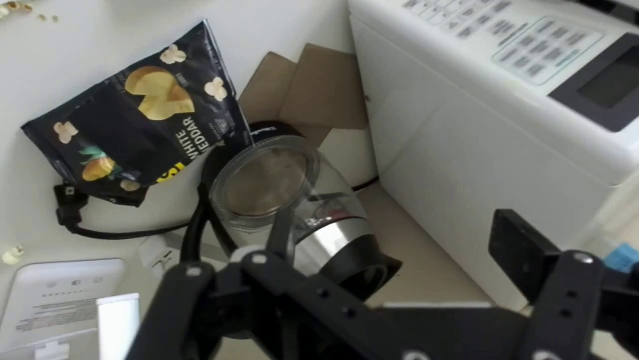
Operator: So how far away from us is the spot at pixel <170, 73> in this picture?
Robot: The camera is 12.4 inches from the spot at pixel <170, 73>.
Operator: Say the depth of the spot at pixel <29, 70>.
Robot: The depth is 11.1 inches.
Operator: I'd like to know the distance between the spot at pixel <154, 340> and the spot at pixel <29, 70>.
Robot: They're about 11.7 inches apart.
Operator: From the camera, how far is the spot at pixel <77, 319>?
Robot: The depth is 18.6 inches.
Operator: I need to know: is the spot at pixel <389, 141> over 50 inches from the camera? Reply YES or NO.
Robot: NO.
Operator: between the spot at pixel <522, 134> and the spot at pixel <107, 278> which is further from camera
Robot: The spot at pixel <107, 278>, by depth.
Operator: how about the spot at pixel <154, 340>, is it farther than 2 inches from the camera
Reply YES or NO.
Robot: YES.
